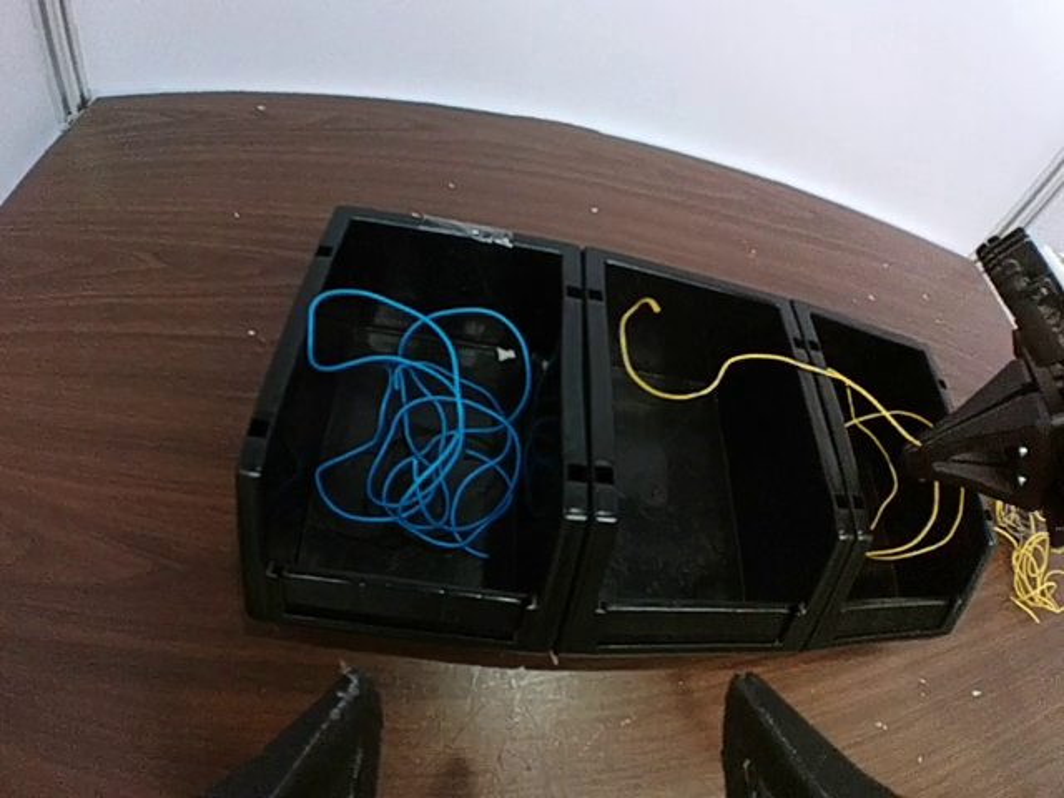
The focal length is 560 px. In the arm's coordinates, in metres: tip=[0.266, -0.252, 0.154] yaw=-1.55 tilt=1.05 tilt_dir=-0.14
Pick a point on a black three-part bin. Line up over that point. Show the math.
Black three-part bin: at (700, 524)
Spot straight below the gripper: (462, 730)
Gap right in the image ~ 0.119 m
Gap up in the image ~ 0.107 m
Image right, in the arm's axes = (cos(yaw), sin(yaw)) = (cos(-1.55), sin(-1.55)) = (0.021, -1.000)
Image up, in the arm's axes = (-sin(yaw), cos(yaw)) = (1.000, 0.021)
Move = gap right * image right + gap up * image up = 0.119 * (0.021, -1.000) + 0.107 * (1.000, 0.021) = (0.109, -0.117) m
Target = tip + move = (0.266, -0.252) + (0.109, -0.117) = (0.375, -0.369) m
Length of the move = sqrt(0.109**2 + (-0.117)**2) = 0.160 m
Lined up already (within 0.02 m)? 0.160 >= 0.02, so no
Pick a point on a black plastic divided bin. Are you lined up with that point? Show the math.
Black plastic divided bin: at (459, 258)
Spot straight below the gripper: (462, 730)
Gap right in the image ~ -0.027 m
Gap up in the image ~ 0.197 m
Image right, in the arm's axes = (cos(yaw), sin(yaw)) = (cos(-1.55), sin(-1.55)) = (0.021, -1.000)
Image up, in the arm's axes = (-sin(yaw), cos(yaw)) = (1.000, 0.021)
Move = gap right * image right + gap up * image up = -0.027 * (0.021, -1.000) + 0.197 * (1.000, 0.021) = (0.196, 0.031) m
Target = tip + move = (0.266, -0.252) + (0.196, 0.031) = (0.462, -0.221) m
Length of the move = sqrt(0.196**2 + 0.031**2) = 0.198 m
Lined up (within 0.02 m)? 0.198 >= 0.02, so no
